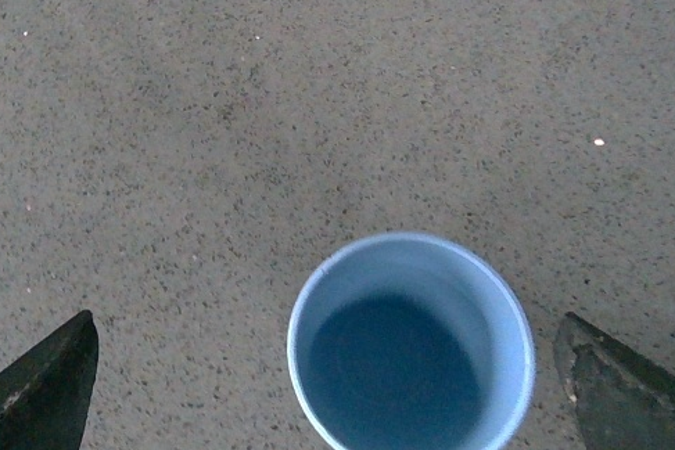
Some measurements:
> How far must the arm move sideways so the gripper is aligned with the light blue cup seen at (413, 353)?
Right 6.2 centimeters
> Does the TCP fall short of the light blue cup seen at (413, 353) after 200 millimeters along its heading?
No
